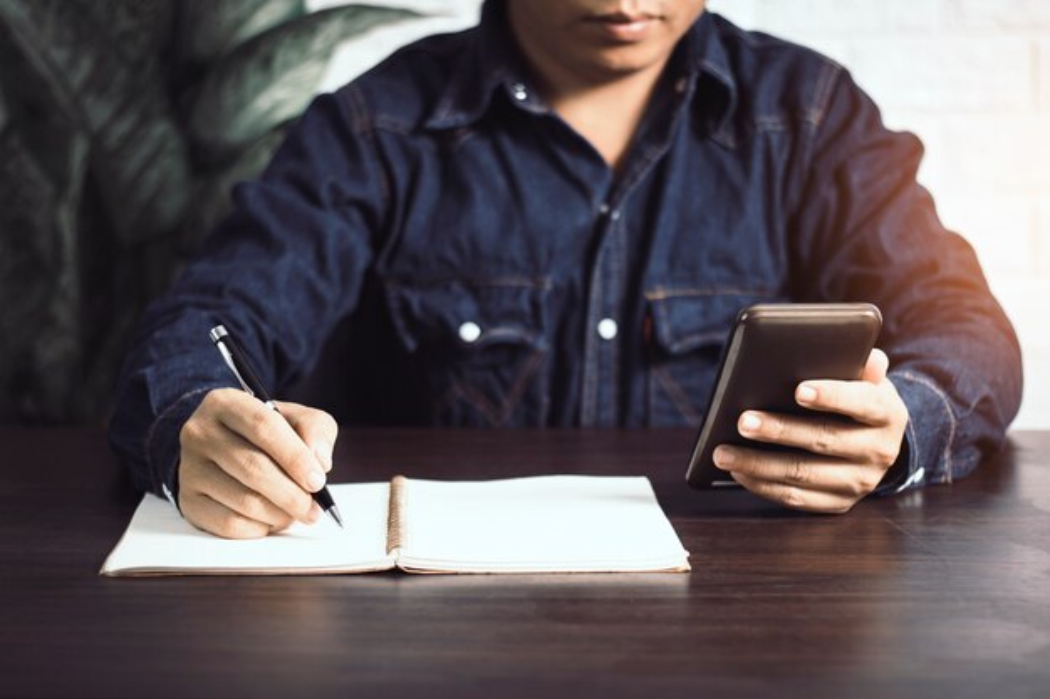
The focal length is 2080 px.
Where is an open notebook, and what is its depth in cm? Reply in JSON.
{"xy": [428, 532], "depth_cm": 124.6}
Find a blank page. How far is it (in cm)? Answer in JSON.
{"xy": [535, 527], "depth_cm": 126.0}
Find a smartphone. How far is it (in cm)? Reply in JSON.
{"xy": [779, 369], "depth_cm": 127.0}
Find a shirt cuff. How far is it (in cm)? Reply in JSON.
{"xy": [921, 434], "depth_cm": 140.4}
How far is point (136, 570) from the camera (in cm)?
118.9
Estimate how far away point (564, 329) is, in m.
1.783
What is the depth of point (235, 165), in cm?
203.3
